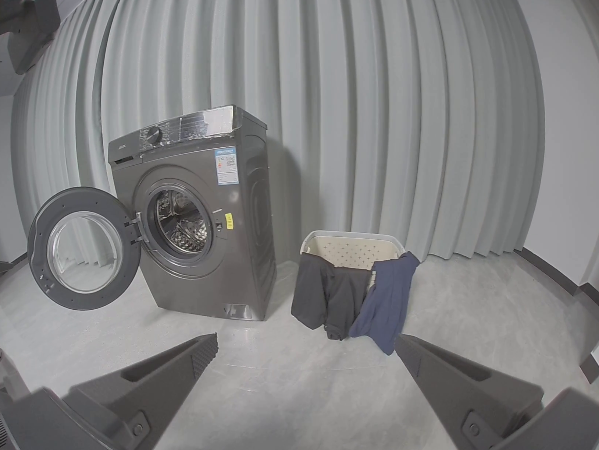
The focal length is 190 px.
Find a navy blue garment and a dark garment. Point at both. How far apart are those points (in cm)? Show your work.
Navy blue garment: pixel (383, 311), depth ≈ 59.7 cm
Dark garment: pixel (329, 294), depth ≈ 63.6 cm
Offset in the image plane ≈ 19.3 cm
Depth offset = 63.6 − 59.7 = 3.9 cm
Straight-line distance = √(offset in the image plane² + depth offset²) = √(19.3² + 3.9²) = 19.7 cm
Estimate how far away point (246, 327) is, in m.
0.785
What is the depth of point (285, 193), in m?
1.092
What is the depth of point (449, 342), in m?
0.623
